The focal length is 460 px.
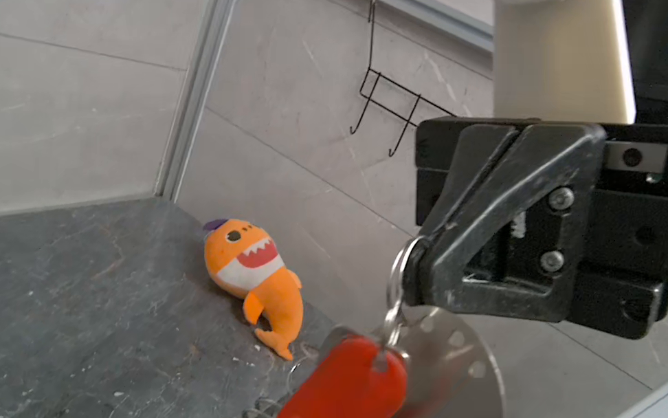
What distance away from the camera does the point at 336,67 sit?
0.808 metres

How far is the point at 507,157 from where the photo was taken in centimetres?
15.7

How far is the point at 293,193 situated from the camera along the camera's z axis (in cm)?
87.0

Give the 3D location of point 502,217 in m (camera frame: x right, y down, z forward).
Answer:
(0.051, 0.003, 0.142)

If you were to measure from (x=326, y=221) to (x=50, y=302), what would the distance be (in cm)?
45.9

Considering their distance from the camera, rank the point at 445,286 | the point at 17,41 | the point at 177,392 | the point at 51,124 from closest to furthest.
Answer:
the point at 445,286 → the point at 177,392 → the point at 17,41 → the point at 51,124

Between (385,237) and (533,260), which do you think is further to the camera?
(385,237)

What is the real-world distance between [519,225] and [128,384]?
460 mm

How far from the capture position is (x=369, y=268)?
32.26 inches

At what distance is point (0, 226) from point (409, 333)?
0.687 meters

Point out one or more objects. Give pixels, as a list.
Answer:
- small silver ring (397,267)

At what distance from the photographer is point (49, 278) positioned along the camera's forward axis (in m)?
0.572

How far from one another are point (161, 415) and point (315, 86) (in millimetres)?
561

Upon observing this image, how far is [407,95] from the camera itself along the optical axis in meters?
0.762

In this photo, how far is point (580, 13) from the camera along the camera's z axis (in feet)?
0.548

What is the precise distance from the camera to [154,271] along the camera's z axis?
0.683 m

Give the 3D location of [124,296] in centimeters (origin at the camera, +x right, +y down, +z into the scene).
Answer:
(-28.3, 11.2, 60.4)

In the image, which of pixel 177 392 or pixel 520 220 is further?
pixel 177 392
